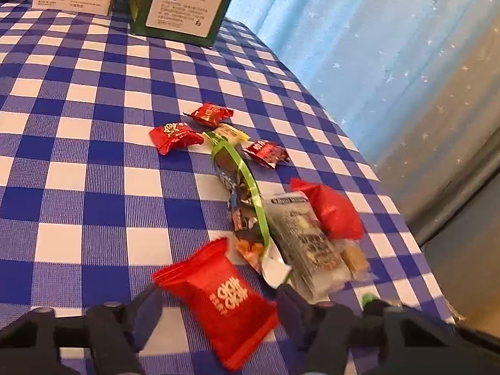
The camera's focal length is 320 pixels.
(1) If a hook dragged the blue-and-white checked cloth @ <32, 189> horizontally until it reached the nearer side edge of the picture, would it move left or right?
A) left
B) right
Solution: A) left
(2) To get rid of the red candy packet @ <171, 135> with a single half-width crop, which side should I cut away, left or right?
A) left
B) right
Solution: A) left
